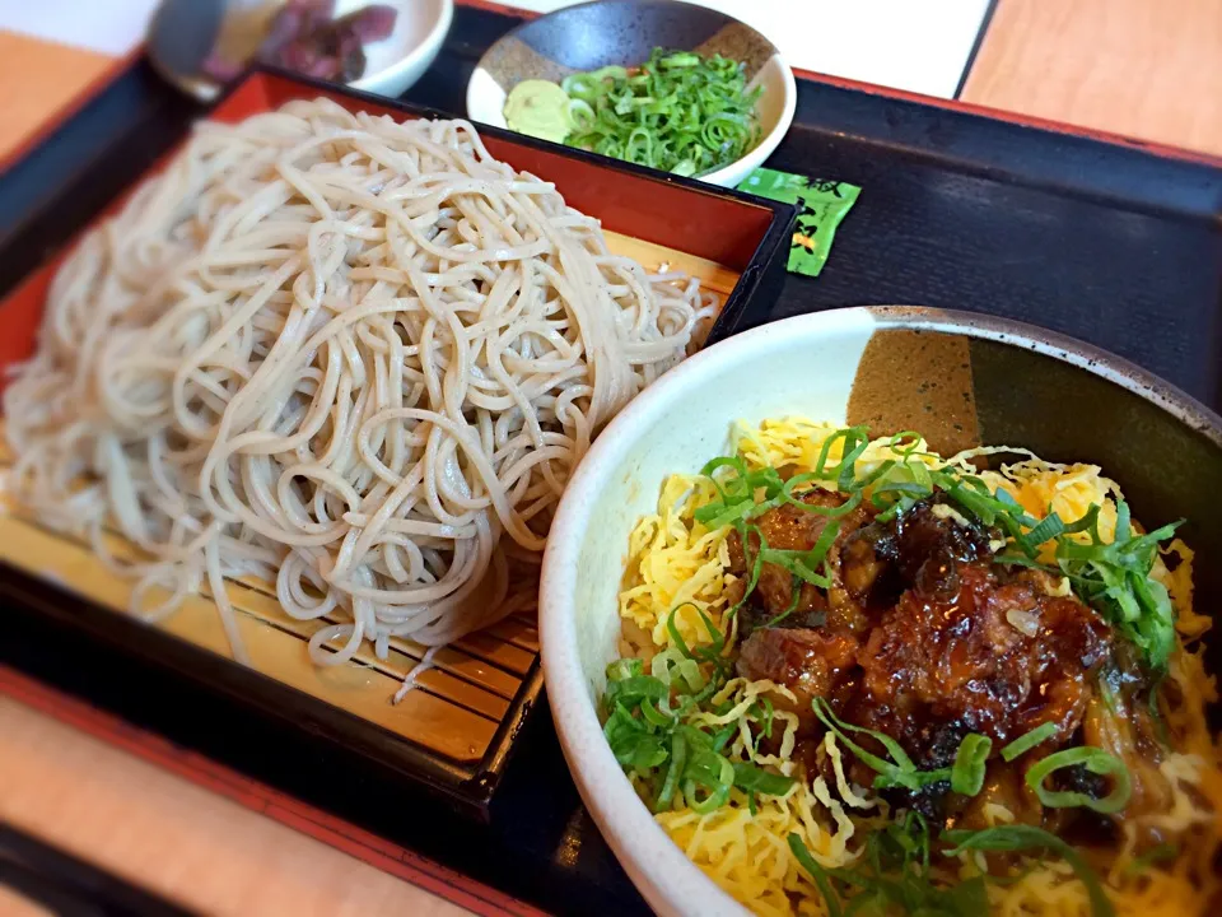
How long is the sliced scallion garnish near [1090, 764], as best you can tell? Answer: Around 2 centimetres, longest side.
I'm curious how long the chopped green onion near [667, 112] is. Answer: around 6 centimetres
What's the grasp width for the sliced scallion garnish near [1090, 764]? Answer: 1 centimetre or so.
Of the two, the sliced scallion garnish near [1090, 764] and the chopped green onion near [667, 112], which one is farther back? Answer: The chopped green onion is further away.
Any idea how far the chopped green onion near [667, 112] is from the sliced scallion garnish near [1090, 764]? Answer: Somewhere around 24 centimetres.
